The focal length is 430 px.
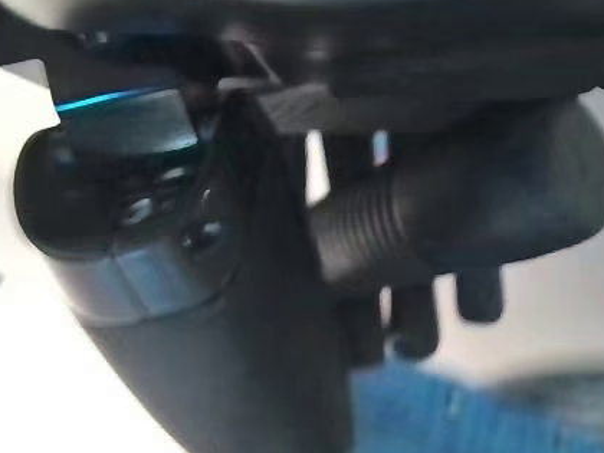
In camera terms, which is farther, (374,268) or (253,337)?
(374,268)

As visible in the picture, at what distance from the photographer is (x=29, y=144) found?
6.9 cm

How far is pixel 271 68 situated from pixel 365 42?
1.4 centimetres

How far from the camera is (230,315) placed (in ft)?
0.20

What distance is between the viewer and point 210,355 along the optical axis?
6.5cm

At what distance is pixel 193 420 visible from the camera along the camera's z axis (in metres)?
0.07

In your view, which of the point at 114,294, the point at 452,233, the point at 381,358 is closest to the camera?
the point at 114,294

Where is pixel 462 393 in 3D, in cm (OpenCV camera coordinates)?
(11.0, 11.5, 27.8)

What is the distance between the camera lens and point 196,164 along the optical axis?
0.06 metres

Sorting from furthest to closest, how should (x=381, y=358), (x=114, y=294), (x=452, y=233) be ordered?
(x=381, y=358), (x=452, y=233), (x=114, y=294)

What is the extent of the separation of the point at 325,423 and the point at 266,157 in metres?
0.05

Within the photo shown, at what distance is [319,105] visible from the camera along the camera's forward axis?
0.07 meters

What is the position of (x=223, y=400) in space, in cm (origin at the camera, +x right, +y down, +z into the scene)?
(-1.3, 2.9, 7.2)

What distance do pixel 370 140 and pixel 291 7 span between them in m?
0.07

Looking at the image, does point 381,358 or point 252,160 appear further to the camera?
point 381,358

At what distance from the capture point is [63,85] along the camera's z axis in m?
0.06

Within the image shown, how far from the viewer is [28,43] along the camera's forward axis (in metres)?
0.06

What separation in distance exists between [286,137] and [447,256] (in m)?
0.04

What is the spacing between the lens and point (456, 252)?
0.08 m

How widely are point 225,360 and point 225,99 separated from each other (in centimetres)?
3.8

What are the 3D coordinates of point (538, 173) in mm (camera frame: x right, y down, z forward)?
(41, -9, 72)
